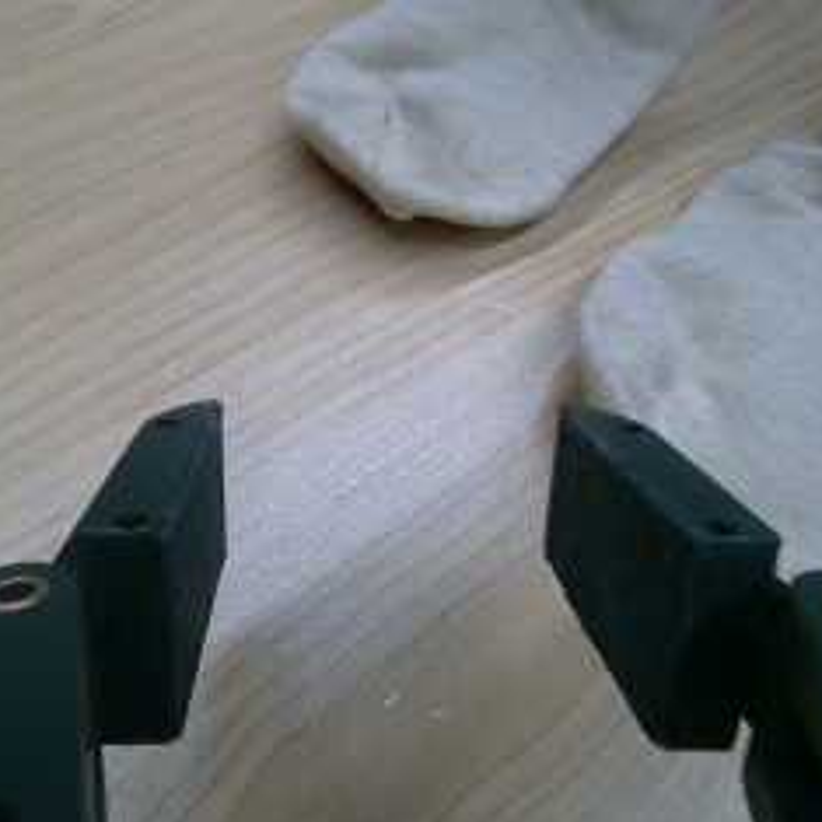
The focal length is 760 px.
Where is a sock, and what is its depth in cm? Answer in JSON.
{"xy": [459, 96], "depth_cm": 19.1}
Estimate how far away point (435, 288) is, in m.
0.166
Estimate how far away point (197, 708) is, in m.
0.115
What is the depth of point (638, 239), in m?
0.175
